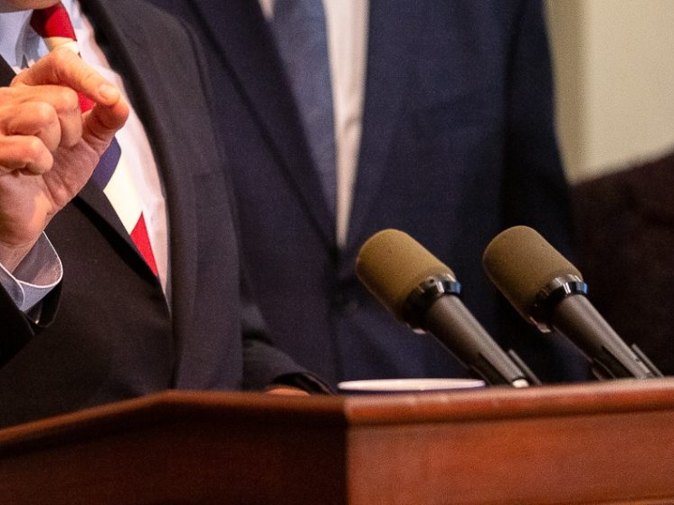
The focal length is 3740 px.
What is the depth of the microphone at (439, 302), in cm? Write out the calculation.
Opposite edges: (376, 232), (526, 387)
True size across the line of sight ≈ 20.6 cm
Size in the image = √((526 - 376)² + (387 - 232)²) = 216 px
Depth = focal length · true size / size in the image = 3740 · 20.6 / 216 = 356.7 cm
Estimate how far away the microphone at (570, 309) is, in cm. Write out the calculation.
Opposite edges: (500, 231), (647, 378)
True size across the line of sight ≈ 20.3 cm
Size in the image = √((647 - 500)² + (378 - 231)²) = 208 px
Depth = focal length · true size / size in the image = 3740 · 20.3 / 208 = 365.0 cm
